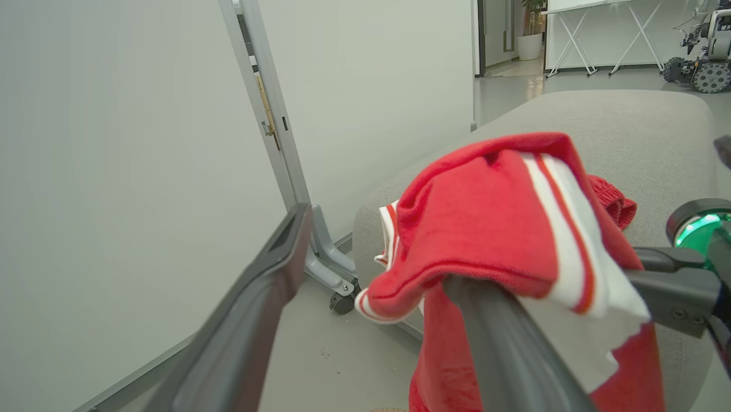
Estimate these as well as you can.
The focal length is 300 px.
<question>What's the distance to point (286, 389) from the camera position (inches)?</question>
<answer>roughly 25.2 in</answer>
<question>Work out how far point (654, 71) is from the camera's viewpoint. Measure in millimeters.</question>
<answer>roughly 2828 mm</answer>
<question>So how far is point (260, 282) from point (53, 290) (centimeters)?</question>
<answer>roughly 71.8 cm</answer>
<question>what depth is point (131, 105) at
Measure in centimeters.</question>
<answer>roughly 54.3 cm</answer>
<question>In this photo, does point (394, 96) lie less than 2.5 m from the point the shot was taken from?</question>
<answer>yes</answer>
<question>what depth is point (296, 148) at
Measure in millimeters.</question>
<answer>roughly 800 mm</answer>
